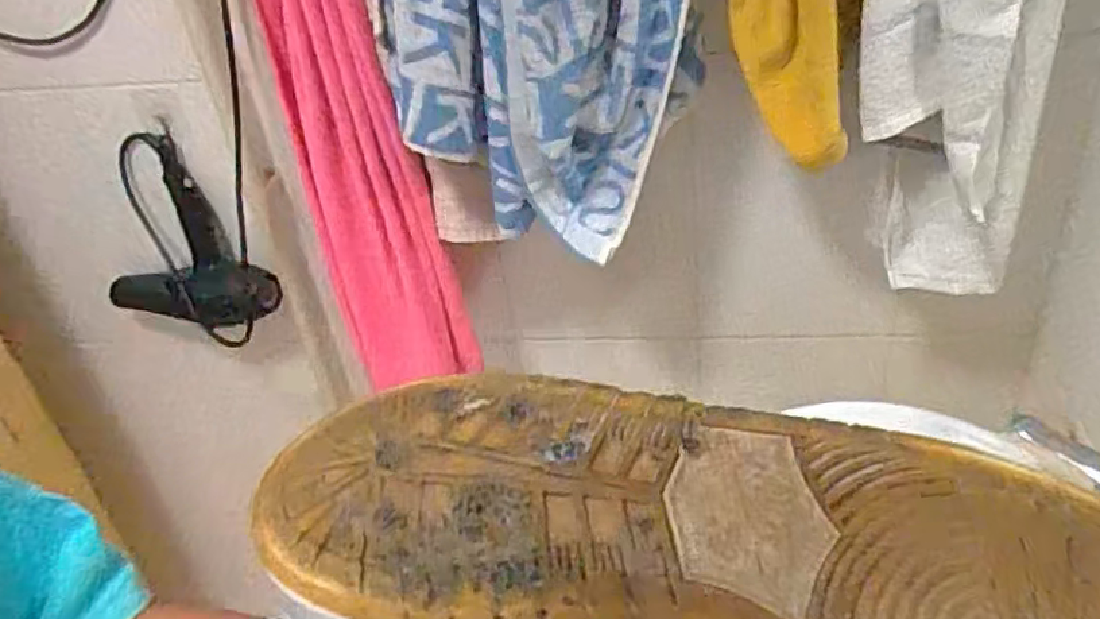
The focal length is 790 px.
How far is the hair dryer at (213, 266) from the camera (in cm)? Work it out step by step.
Endpoints: (119, 149), (252, 329)
Actual size ~ 28.2 cm
Apparent size = sqrt((252 - 119)**2 + (329 - 149)**2) = 224 px
Depth = focal length * actual size / apparent size = 790 * 28.2 / 224 = 99.5 cm
